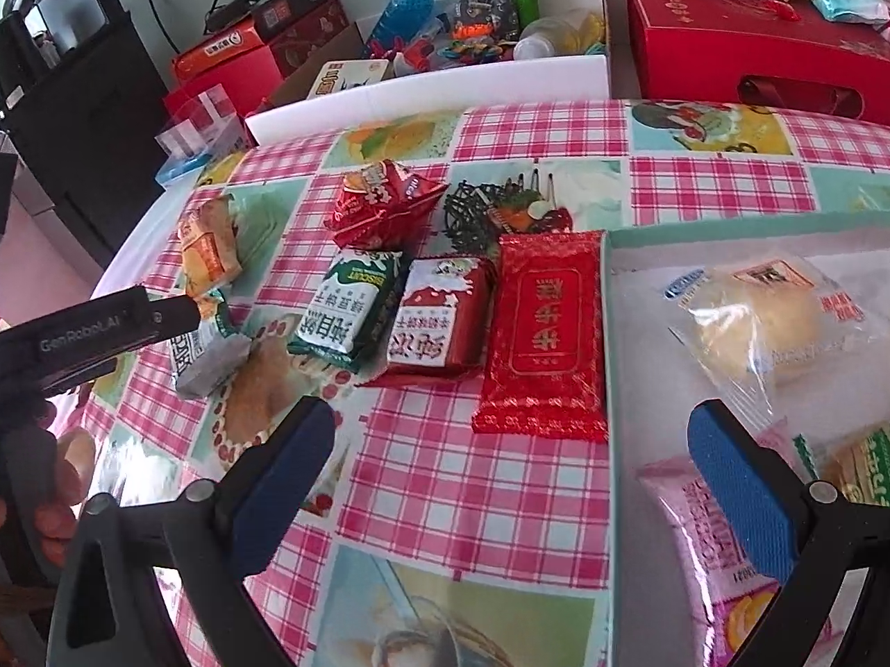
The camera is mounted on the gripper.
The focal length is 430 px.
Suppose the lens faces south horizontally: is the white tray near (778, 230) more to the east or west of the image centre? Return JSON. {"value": "west"}
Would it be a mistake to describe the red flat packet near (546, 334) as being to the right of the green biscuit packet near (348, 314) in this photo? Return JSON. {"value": "no"}
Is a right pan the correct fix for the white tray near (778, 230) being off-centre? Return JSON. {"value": "yes"}
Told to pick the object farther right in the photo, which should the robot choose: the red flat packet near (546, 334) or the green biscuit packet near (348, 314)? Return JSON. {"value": "the red flat packet"}
